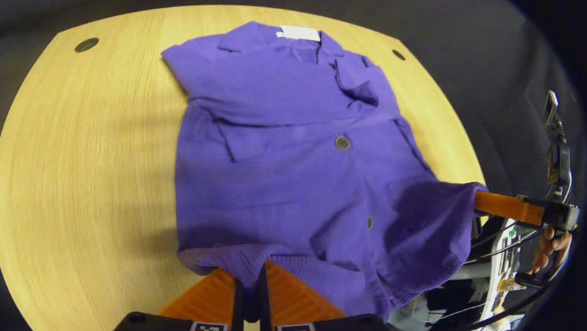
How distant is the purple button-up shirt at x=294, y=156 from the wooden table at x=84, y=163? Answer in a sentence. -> The segment joining the wooden table at x=84, y=163 and the purple button-up shirt at x=294, y=156 has a length of 28.4 cm.
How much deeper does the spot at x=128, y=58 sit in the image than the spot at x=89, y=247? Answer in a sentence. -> Relative to the spot at x=89, y=247, the spot at x=128, y=58 is further back by 11.5 cm.
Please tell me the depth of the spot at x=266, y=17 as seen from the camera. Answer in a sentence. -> The spot at x=266, y=17 appears at a camera distance of 43.8 cm.
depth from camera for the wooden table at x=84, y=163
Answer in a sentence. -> The distance between the lens and the wooden table at x=84, y=163 is 19.5 cm.
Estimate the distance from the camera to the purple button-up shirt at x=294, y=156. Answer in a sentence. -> The purple button-up shirt at x=294, y=156 has a depth from the camera of 29.0 cm.
